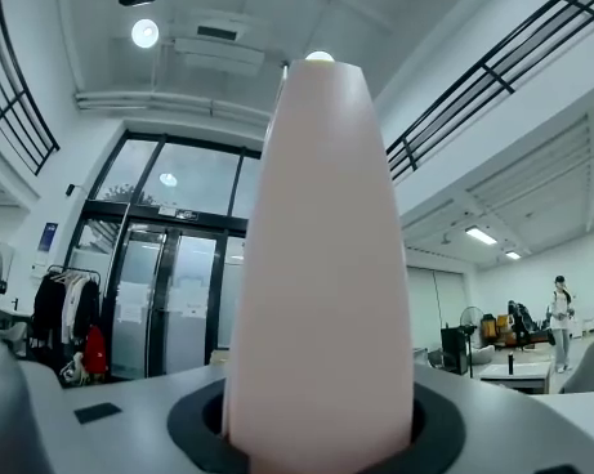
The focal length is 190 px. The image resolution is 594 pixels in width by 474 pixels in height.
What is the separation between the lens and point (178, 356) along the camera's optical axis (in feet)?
7.276

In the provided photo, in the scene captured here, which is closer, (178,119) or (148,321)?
(148,321)

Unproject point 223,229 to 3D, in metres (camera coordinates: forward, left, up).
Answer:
(3.179, 1.215, 0.129)

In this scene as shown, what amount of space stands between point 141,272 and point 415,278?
5.316m

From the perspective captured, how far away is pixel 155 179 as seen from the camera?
3.151 m

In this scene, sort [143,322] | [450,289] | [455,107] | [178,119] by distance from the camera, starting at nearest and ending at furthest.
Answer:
[455,107], [143,322], [178,119], [450,289]

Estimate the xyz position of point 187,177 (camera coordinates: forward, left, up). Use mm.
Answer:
(3380, 2021, 1126)

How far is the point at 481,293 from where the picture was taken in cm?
451.3

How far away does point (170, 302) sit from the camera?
2479 mm

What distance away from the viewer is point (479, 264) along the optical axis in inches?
188.42

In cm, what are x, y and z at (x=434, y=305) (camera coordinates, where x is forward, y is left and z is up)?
(389.5, -336.5, -164.1)

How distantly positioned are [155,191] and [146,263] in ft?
4.284

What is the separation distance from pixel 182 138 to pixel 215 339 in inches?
153.44

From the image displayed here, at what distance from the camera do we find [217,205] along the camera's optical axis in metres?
3.343

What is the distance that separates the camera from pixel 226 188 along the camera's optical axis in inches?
139.15

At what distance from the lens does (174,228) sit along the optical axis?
114.76 inches

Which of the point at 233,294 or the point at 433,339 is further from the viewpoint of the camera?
the point at 433,339

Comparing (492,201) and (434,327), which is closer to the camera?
(492,201)

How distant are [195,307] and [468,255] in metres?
6.431

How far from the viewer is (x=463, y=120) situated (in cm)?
172.5

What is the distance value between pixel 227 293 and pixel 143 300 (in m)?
1.241

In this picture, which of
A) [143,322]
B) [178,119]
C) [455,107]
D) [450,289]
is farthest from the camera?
[450,289]

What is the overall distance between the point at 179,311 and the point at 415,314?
445.3cm
